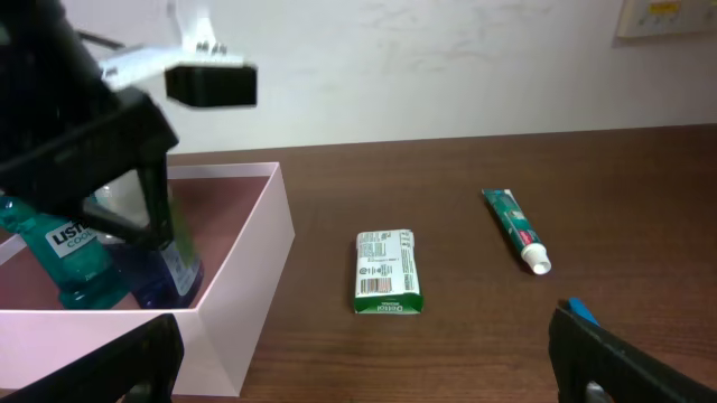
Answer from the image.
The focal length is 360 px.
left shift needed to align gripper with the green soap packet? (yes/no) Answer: no
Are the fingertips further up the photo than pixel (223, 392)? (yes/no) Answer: yes
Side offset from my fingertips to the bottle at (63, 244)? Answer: 9.6 inches to the left
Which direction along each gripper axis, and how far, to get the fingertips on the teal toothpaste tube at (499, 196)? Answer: 6.5 inches to the right, 3.9 inches down, 12.3 inches forward
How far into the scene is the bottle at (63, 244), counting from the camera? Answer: 11.8 inches
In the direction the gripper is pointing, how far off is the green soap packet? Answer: 7.2 inches
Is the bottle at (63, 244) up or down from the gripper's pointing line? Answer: down
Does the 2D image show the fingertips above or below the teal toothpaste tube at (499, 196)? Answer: below
